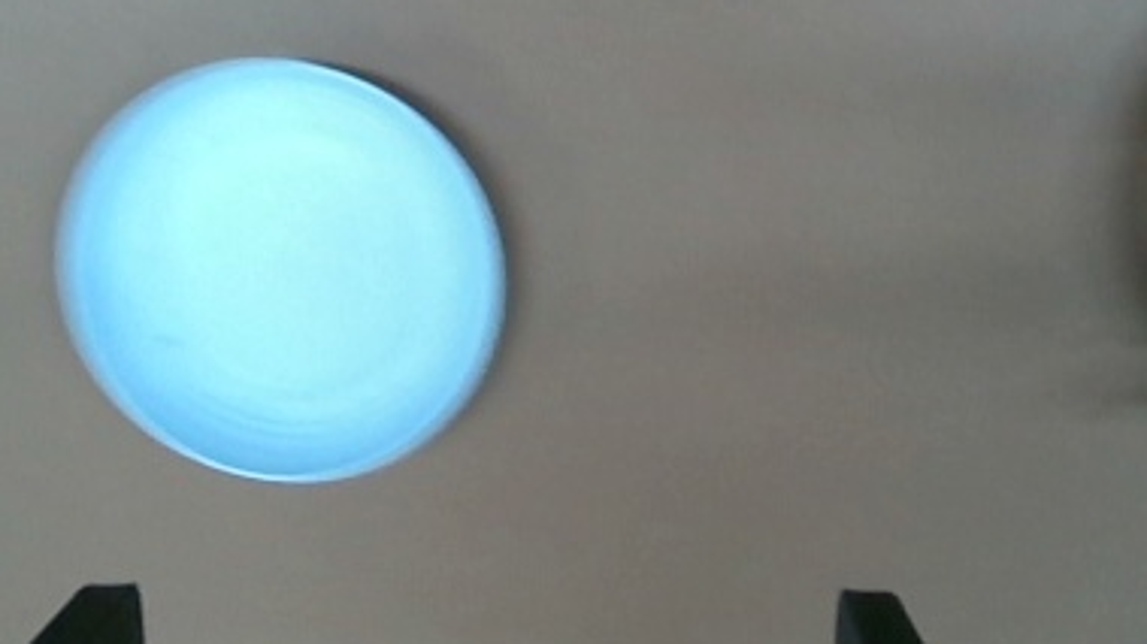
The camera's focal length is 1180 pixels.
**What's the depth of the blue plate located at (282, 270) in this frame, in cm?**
55 cm

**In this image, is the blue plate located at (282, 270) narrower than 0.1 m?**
no

